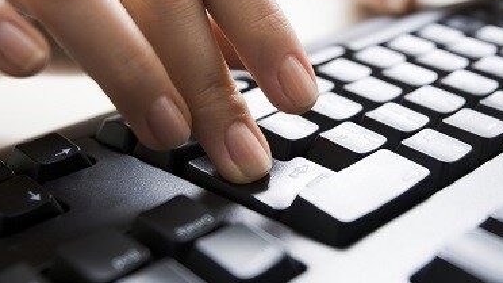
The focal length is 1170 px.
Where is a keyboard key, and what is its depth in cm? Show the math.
Position in the image: (360, 198)
Edge pixels: (294, 225), (427, 169)
Apparent span = √((427 − 294)² + (225 − 169)²) = 144 px
Actual span ≈ 3.0 cm
Distance = focal length × actual span / apparent span = 1170 × 3.0 / 144 = 24.4 cm
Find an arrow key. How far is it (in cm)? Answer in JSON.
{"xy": [12, 206], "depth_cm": 23.7}
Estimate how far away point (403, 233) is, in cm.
23.8
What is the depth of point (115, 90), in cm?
25.6
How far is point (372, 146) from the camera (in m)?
0.264
